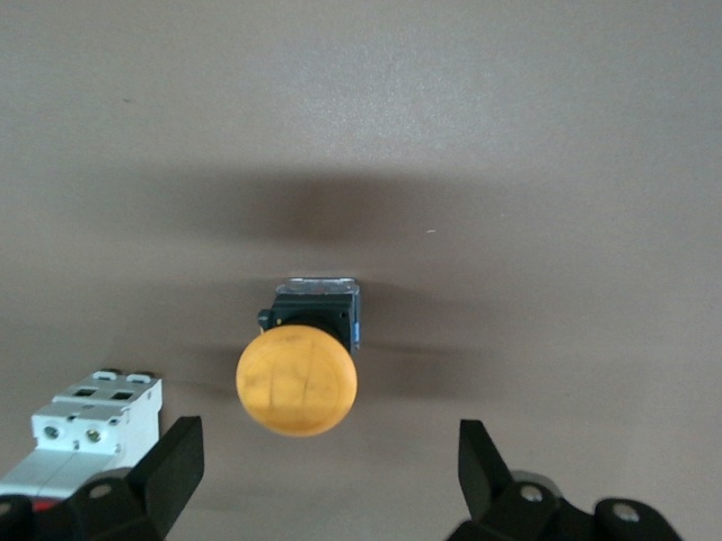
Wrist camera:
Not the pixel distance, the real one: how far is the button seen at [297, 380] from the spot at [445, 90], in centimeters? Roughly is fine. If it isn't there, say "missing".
14 centimetres
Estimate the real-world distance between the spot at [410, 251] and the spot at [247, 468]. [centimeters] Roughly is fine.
15 centimetres
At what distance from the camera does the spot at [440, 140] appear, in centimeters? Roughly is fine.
19 centimetres
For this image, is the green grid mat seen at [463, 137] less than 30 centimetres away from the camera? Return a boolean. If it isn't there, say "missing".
missing
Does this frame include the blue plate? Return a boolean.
false
